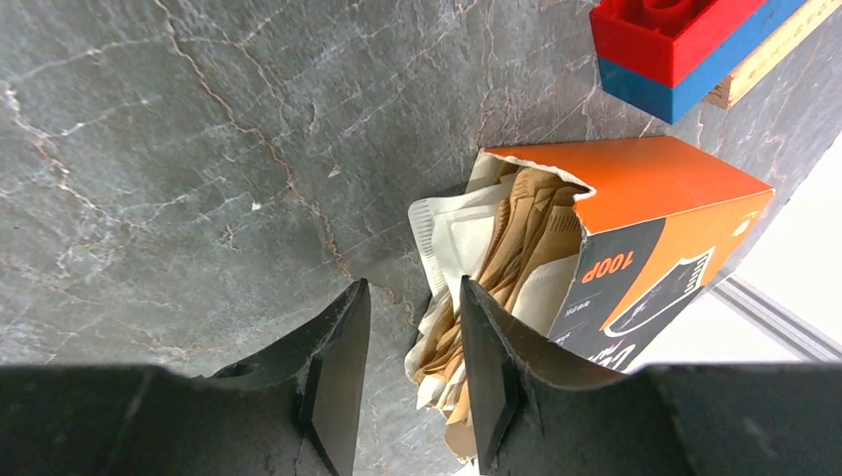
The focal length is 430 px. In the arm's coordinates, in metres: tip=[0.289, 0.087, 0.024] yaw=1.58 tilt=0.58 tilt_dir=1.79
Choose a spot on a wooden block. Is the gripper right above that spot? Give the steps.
Wooden block: pixel (735, 84)
Going straight down, the gripper lands at: (388, 255)
Error right in the image ≈ 0.174 m
Error up in the image ≈ 0.031 m
Image right, in the arm's axes = (cos(yaw), sin(yaw)) = (cos(1.58), sin(1.58)) = (-0.009, 1.000)
Image up, in the arm's axes = (-sin(yaw), cos(yaw)) = (-1.000, -0.009)
Move = error right * image right + error up * image up = 0.174 * (-0.009, 1.000) + 0.031 * (-1.000, -0.009) = (-0.033, 0.174) m
Goal = tip + move = (0.289, 0.087) + (-0.033, 0.174) = (0.256, 0.261) m
Distance to move = sqrt((-0.033)^2 + 0.174^2) = 0.177 m
Lined up (within 0.02 m)? 0.177 >= 0.02, so no
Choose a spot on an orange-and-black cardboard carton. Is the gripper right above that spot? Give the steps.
Orange-and-black cardboard carton: pixel (670, 208)
Going straight down, the gripper lands at: (388, 255)
Error right in the image ≈ 0.085 m
Error up in the image ≈ 0.020 m
Image right, in the arm's axes = (cos(yaw), sin(yaw)) = (cos(1.58), sin(1.58)) = (-0.009, 1.000)
Image up, in the arm's axes = (-sin(yaw), cos(yaw)) = (-1.000, -0.009)
Move = error right * image right + error up * image up = 0.085 * (-0.009, 1.000) + 0.020 * (-1.000, -0.009) = (-0.021, 0.085) m
Goal = tip + move = (0.289, 0.087) + (-0.021, 0.085) = (0.268, 0.172) m
Distance to move = sqrt((-0.021)^2 + 0.085^2) = 0.088 m
Lined up (within 0.02 m)? 0.088 >= 0.02, so no
